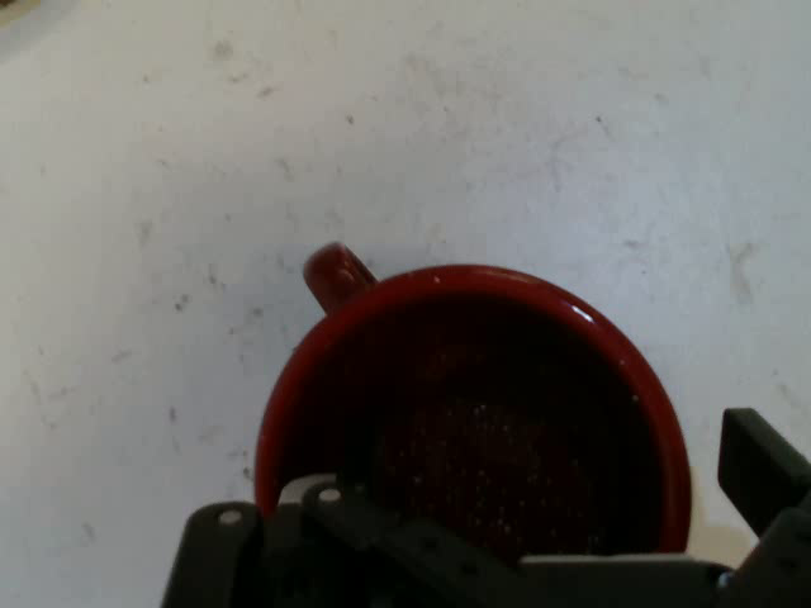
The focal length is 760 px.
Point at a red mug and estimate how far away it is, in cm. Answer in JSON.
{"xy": [525, 424], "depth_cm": 25.5}
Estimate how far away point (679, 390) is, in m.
0.251
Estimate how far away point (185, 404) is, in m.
0.288
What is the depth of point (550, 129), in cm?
27.2
